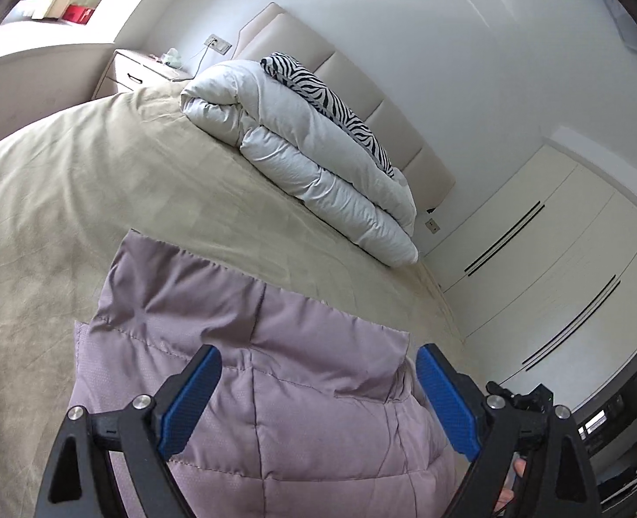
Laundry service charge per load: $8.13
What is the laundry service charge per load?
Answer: $8.13 per load
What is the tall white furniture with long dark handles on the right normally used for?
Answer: It is normally used for storing clothes and other belongings.
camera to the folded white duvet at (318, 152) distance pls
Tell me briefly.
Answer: The camera is 29.4 in from the folded white duvet at (318, 152).
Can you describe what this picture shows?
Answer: A gripper with two black jaws is held over a mauve quilted item on a beige-covered bed, with folded white bedding near the headboard and white cupboards to the right.
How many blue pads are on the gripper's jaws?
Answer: Two blue pads
